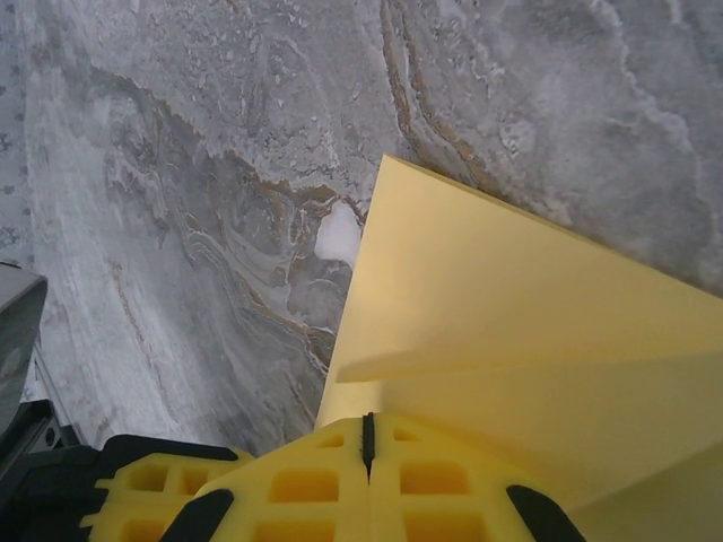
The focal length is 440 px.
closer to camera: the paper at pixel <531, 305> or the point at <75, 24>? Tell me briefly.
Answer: The paper at pixel <531, 305> is nearer the lens.
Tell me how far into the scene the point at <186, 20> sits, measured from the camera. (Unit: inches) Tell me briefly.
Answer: About 6.7 inches from the camera.
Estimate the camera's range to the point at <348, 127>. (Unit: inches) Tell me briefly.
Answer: That's 4.4 inches.
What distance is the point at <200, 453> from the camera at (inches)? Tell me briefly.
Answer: I'd estimate 5.4 inches.
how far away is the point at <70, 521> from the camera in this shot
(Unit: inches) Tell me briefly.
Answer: The point at <70, 521> sits about 4.3 inches away.
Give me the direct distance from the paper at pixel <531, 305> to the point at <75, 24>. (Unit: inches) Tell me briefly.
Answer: roughly 13.7 inches
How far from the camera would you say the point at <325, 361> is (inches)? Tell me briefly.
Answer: Somewhere near 5.1 inches.
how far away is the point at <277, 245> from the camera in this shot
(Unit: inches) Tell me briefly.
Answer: 5.5 inches.
